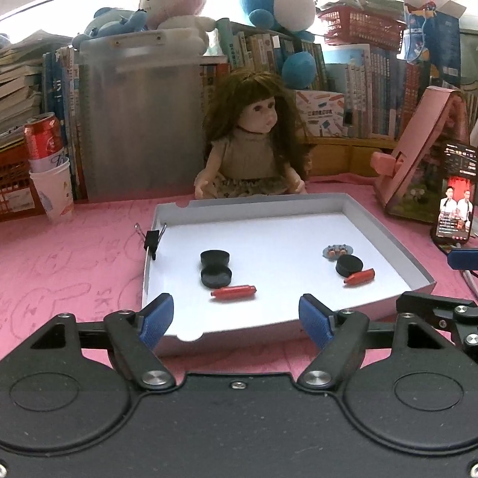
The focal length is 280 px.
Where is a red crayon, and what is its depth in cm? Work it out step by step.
Pixel: (236, 291)
Edge pixels: (211, 294), (256, 290)
Apparent size = √((256 - 211)² + (294 - 290)²) = 45 px
Physical size ≈ 4.6 cm
Distance = focal length · physical size / apparent size = 280 · 4.6 / 45 = 28.6 cm
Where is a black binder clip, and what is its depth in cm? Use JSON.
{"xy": [152, 238], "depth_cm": 30.7}
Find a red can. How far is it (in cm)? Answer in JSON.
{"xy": [42, 131], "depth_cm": 32.1}
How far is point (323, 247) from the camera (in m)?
0.36
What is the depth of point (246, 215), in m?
0.41
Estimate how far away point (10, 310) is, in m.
0.23
